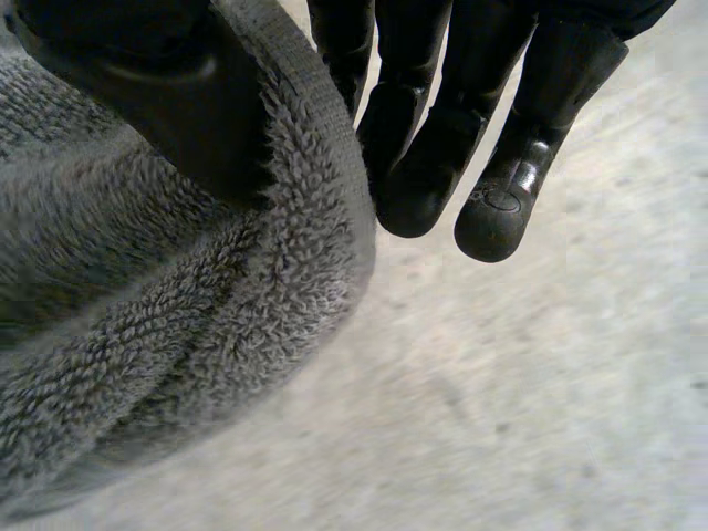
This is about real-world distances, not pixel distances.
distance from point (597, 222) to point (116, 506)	65.7 cm
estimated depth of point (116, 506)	44.6 cm
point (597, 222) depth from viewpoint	57.3 cm
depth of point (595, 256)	55.9 cm
